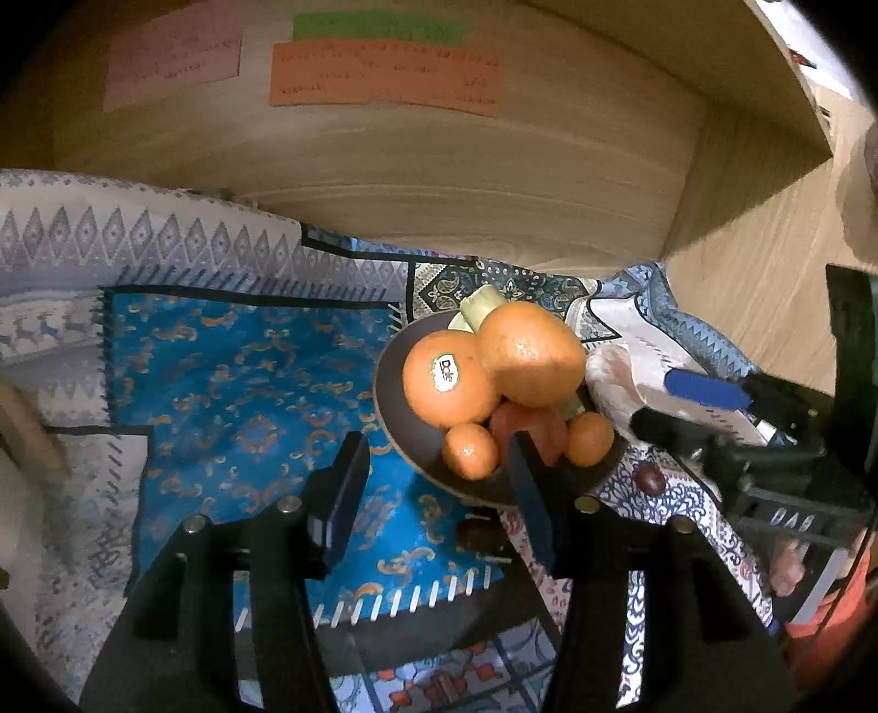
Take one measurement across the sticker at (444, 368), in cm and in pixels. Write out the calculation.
Physical size ≈ 2.1 cm
Edges: (442, 354), (448, 390)
Size in the image = sqrt((448 - 442)^2 + (390 - 354)^2) = 36 px
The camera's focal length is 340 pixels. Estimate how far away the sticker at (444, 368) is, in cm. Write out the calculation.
Distance from the camera = focal length * physical size / size in the image = 340 * 2.1 / 36 = 19.8 cm
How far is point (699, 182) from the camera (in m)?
0.318
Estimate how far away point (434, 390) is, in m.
0.193
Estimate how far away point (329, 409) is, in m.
0.219
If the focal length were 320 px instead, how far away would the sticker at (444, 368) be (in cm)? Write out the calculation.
Distance from the camera = focal length * physical size / size in the image = 320 * 2.1 / 36 = 18.7 cm
